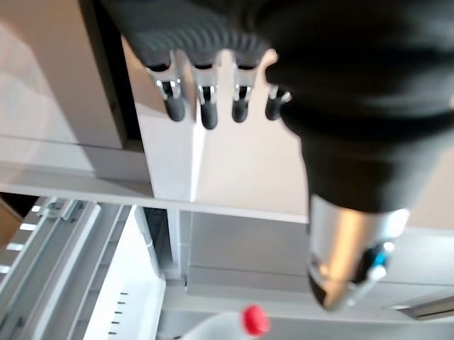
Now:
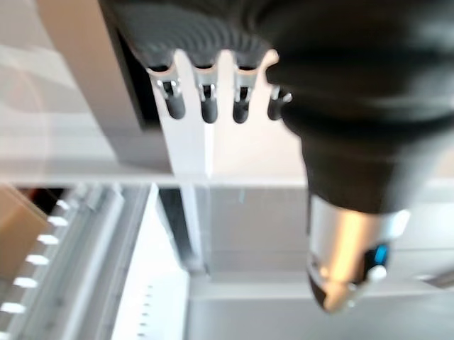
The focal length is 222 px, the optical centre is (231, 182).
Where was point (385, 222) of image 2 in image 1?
on the gripper
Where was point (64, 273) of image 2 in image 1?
[25, 290]
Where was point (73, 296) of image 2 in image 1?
[32, 317]
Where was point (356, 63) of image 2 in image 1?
on the gripper
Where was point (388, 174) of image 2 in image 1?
on the gripper
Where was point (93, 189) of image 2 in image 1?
[69, 197]
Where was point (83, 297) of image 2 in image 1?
[43, 319]
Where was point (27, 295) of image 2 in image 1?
out of view
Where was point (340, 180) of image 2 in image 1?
on the gripper
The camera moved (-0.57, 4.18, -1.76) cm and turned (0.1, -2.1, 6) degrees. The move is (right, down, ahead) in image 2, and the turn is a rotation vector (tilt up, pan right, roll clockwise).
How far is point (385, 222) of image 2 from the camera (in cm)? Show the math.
In image 1: it moves with the camera, so can't triangulate
Depth by eye ≈ 6.8 cm
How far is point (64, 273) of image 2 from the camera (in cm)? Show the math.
In image 1: (25, 290)
Lens distortion: small
Without the rotation = (25, 290) rotated by (-0.1, 2.1, -6) degrees = (51, 307)
Disparity in y = 307 - 273 = 34 px
Pixels from centre = 307 - 182 = 125 px
Depth = (focal length · move down - pixels from centre · move ahead) / disparity = (222 · 4.18 - 125 · (-1.76)) / 34 = (927.96 - (-220)) / 34 = 1147.96 / 34 = 33.8 cm
